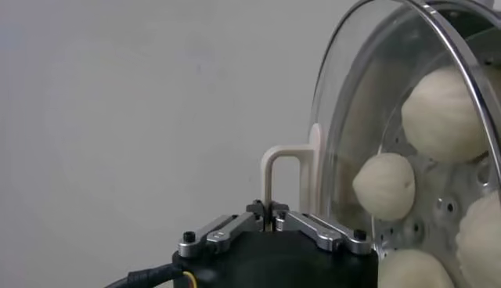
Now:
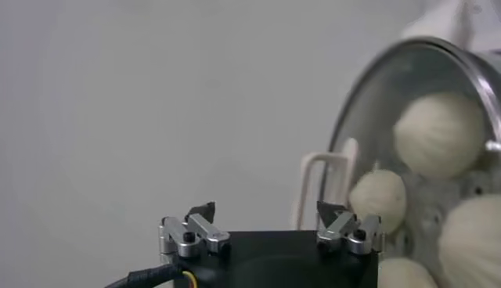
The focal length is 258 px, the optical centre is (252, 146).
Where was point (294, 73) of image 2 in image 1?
[296, 52]
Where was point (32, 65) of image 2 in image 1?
[20, 53]
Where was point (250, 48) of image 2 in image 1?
[248, 27]
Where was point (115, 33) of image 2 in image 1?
[104, 16]
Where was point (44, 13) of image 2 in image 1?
out of view
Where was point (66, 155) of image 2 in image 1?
[63, 147]
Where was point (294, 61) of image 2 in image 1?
[296, 40]
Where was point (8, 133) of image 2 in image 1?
[2, 126]
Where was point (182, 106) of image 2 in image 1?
[179, 92]
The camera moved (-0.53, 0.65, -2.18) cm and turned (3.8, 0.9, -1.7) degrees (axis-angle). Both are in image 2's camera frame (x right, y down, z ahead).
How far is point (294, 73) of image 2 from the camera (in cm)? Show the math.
In image 1: (296, 52)
Lens distortion: small
Corrected for the turn = (296, 52) rotated by (-3.8, -0.9, 1.7) degrees = (293, 72)
Parallax in x = 293 - 294 = -1 px, too small to triangulate
Depth ≈ 57.0 cm
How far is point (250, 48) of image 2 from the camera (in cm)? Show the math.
In image 1: (248, 27)
Lens distortion: small
Corrected for the turn = (248, 27) rotated by (-3.8, -0.9, 1.7) degrees = (247, 47)
Parallax in x = 247 - 250 = -3 px, too small to triangulate
Depth ≈ 56.2 cm
